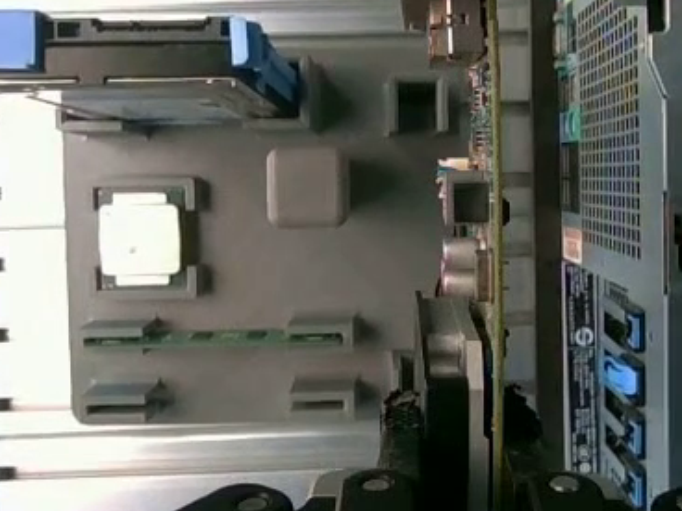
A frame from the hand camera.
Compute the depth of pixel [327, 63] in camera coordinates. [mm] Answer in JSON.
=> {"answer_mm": 403}
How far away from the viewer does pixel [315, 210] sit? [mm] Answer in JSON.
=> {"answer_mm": 270}
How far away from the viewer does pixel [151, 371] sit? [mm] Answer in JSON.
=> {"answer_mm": 424}
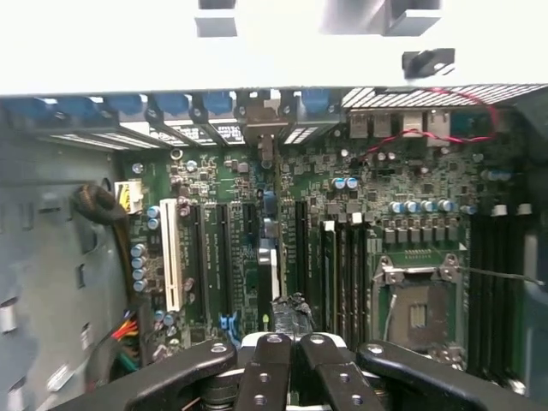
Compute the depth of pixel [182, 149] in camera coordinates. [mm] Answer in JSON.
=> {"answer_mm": 261}
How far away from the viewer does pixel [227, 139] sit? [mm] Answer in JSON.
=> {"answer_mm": 250}
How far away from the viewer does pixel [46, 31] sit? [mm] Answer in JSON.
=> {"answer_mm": 108}
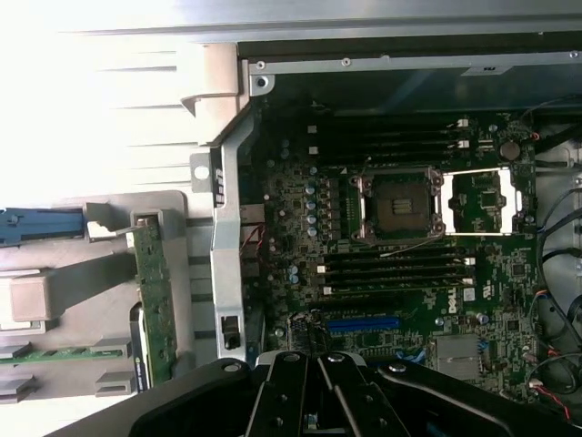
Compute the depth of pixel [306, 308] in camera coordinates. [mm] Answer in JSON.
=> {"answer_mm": 363}
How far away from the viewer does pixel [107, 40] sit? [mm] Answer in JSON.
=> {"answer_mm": 366}
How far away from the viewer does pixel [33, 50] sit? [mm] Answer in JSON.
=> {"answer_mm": 365}
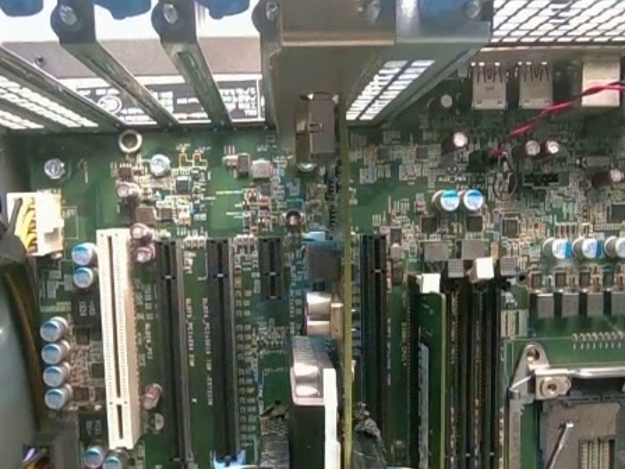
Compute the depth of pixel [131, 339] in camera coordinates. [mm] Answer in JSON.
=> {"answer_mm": 214}
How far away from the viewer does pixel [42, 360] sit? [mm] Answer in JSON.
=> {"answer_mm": 214}
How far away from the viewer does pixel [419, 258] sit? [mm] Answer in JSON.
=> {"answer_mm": 227}
